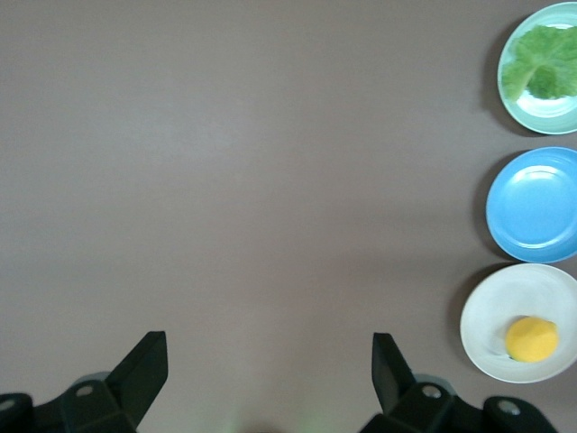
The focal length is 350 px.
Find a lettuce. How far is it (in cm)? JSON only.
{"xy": [544, 67], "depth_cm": 55.3}
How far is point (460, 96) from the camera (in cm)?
58.4
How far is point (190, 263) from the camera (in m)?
0.640
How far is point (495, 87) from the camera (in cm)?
58.1
